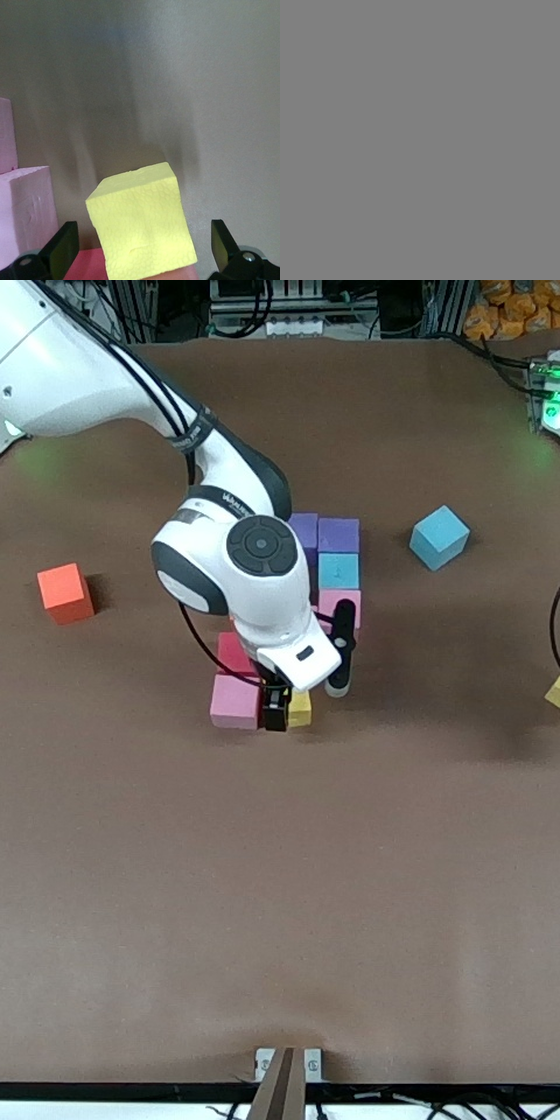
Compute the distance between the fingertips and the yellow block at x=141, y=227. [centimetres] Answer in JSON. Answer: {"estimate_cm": 2.7}
